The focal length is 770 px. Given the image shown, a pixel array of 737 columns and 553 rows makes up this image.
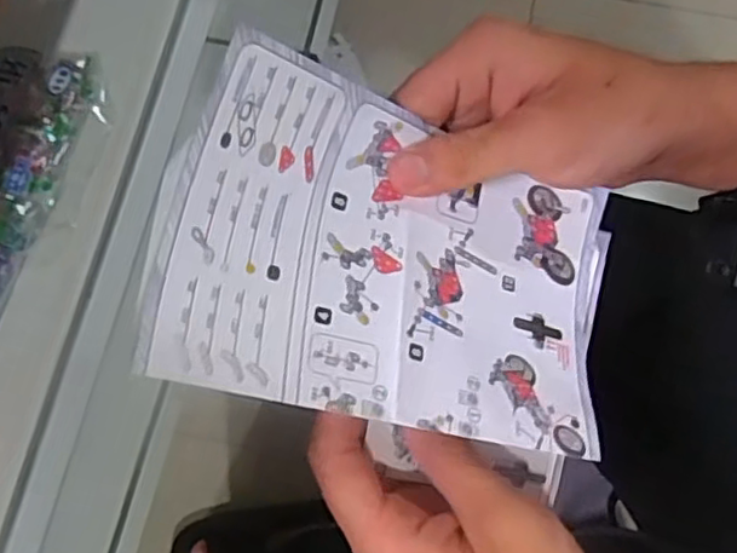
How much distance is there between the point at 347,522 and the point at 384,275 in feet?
0.29

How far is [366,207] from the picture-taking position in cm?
28.2

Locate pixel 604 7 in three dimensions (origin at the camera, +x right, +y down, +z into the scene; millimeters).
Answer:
(380, -432, 1237)

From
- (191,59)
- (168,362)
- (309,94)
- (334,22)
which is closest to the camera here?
(168,362)

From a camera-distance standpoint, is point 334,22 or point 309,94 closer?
point 309,94

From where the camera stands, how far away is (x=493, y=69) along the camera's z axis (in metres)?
0.28

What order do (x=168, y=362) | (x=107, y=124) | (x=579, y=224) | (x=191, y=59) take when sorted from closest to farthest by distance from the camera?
(x=168, y=362) < (x=579, y=224) < (x=107, y=124) < (x=191, y=59)

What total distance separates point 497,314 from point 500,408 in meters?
0.04

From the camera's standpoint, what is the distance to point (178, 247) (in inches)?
9.67

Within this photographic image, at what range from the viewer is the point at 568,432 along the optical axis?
0.928 feet

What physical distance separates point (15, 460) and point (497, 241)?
51.9 cm

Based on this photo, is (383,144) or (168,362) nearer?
(168,362)

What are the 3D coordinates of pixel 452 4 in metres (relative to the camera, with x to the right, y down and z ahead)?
(0.136, -0.440, 1.253)

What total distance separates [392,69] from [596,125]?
0.99 metres

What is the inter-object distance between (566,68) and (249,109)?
113 mm

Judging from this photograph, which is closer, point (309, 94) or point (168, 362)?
point (168, 362)

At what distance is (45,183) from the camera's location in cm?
66.3

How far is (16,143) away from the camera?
2.167 feet

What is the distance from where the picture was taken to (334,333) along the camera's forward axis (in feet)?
0.85

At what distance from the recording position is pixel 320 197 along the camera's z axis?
10.76 inches

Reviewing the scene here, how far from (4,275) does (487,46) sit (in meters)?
0.51

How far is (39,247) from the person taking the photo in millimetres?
666

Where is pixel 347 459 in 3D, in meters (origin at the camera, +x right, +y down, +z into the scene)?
(-0.007, 0.065, 0.275)
